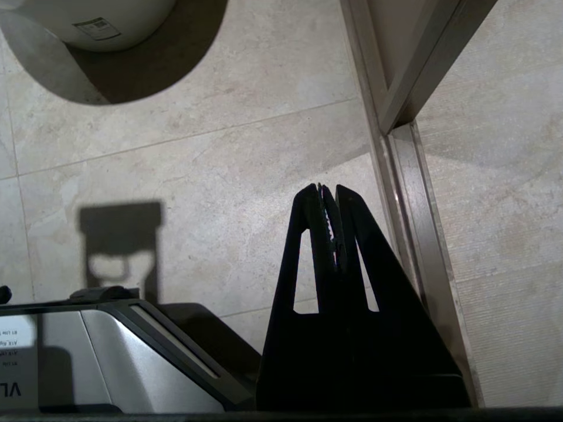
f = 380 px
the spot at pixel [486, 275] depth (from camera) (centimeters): 56
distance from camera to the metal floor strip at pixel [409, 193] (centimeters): 54
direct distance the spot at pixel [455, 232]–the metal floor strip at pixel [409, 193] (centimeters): 10
